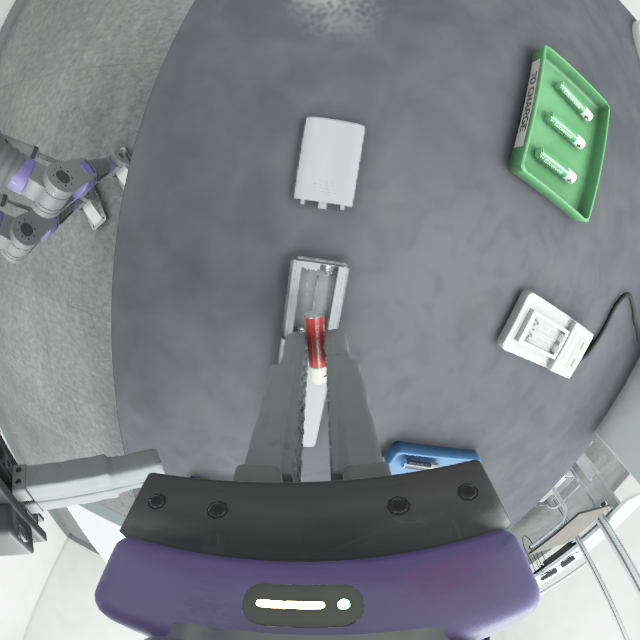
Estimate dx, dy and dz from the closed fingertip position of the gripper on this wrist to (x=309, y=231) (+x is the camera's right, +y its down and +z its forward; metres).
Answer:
(-0.005, -0.072, 0.019)

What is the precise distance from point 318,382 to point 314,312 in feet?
0.138

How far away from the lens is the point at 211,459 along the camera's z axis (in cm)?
26.8

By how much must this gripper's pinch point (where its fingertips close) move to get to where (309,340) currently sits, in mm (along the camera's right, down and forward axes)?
(-4, -3, -9)

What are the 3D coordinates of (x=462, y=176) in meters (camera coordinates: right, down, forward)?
(0.099, -0.100, 0.171)

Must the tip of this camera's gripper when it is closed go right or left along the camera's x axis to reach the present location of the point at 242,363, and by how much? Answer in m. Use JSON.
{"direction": "left", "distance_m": 0.059}

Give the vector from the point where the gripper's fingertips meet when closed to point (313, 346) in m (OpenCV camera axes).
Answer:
(-0.002, 0.001, -0.008)

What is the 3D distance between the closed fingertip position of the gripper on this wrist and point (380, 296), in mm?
65

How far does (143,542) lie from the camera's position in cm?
3.9

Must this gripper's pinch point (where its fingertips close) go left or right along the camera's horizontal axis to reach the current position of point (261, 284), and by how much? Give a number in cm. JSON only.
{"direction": "left", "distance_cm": 3.9}

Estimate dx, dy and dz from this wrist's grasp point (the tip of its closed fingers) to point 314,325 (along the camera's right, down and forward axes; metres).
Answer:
(-0.001, -0.011, -0.014)

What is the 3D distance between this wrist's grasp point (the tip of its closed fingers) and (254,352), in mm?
72

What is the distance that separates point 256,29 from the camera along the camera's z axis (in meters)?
0.128

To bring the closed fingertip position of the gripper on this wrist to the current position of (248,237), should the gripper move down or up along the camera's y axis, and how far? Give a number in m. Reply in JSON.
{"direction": "up", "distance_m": 0.069}

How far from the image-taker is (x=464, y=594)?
1.09 inches

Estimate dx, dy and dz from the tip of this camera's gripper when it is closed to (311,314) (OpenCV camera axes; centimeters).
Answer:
(-0.3, -1.7, -1.2)

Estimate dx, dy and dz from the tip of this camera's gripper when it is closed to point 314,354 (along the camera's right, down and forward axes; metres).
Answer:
(-0.001, 0.005, -0.006)

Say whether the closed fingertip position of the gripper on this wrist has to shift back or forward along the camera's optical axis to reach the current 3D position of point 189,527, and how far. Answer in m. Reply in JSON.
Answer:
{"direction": "back", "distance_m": 0.123}
